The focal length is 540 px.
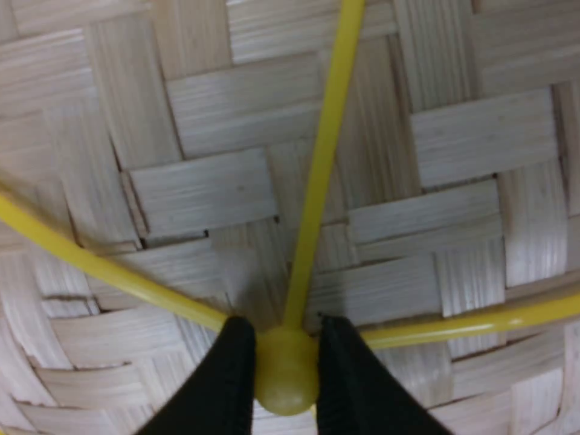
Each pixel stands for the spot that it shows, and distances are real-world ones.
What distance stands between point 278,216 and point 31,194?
0.167ft

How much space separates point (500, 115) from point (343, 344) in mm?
52

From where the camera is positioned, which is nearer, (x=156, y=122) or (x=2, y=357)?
(x=156, y=122)

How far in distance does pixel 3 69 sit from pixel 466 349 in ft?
0.37

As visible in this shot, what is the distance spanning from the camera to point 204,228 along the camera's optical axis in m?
0.11

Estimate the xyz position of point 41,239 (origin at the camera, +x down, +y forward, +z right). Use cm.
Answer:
(0.5, 11.2, -5.1)

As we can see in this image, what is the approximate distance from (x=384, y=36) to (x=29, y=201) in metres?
0.08

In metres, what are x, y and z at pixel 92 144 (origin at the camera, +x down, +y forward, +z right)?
(-0.014, 0.106, -0.039)

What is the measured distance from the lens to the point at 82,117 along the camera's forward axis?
0.343ft

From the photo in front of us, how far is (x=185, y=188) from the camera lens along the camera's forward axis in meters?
0.11

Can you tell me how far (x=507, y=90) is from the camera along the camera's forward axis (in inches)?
4.04

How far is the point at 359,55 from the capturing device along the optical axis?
100mm

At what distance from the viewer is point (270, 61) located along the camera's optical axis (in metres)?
0.10

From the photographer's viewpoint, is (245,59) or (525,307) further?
(525,307)

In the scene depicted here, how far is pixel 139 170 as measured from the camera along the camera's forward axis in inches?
4.22

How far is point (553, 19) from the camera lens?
0.325 feet

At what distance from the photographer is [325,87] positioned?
10.1cm

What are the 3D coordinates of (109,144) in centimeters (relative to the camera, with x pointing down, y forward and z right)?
(-1.4, 10.6, -3.5)

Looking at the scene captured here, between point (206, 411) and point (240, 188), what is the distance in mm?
45
